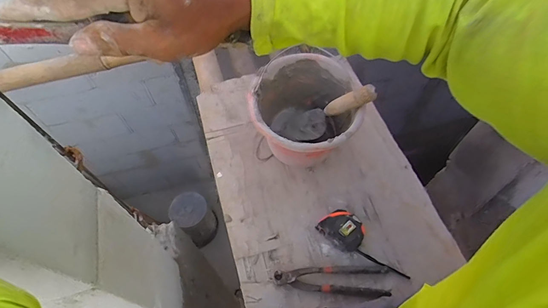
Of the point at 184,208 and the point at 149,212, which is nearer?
the point at 184,208

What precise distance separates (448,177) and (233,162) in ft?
2.00

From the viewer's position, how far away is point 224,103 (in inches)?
33.11

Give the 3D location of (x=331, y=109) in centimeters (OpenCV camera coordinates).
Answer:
(11.7, -9.1, 64.6)

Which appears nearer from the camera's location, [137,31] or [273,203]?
[137,31]

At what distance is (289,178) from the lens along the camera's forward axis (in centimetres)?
71.9

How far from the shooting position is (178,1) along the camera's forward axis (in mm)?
206

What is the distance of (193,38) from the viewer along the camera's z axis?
0.22 meters

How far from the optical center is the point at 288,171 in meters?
0.73

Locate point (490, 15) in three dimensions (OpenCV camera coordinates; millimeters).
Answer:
(162, -104, 237)

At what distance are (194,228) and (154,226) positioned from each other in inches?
58.76

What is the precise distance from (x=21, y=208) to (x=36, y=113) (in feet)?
6.24

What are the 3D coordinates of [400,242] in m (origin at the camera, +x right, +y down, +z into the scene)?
(0.262, 0.183, 0.658)

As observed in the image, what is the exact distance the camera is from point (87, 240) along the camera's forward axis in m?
0.37

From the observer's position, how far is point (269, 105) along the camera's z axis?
0.72 meters

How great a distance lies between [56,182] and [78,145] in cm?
199.8

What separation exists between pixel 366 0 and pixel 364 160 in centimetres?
53.0

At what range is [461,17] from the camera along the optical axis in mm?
249

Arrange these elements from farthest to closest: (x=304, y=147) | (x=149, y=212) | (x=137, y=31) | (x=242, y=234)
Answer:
(x=149, y=212) > (x=242, y=234) > (x=304, y=147) > (x=137, y=31)

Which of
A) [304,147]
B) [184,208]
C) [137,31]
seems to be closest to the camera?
[137,31]

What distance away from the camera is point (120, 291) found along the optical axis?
41.7 centimetres

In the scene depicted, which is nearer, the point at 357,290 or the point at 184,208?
the point at 357,290

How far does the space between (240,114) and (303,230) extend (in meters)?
0.34
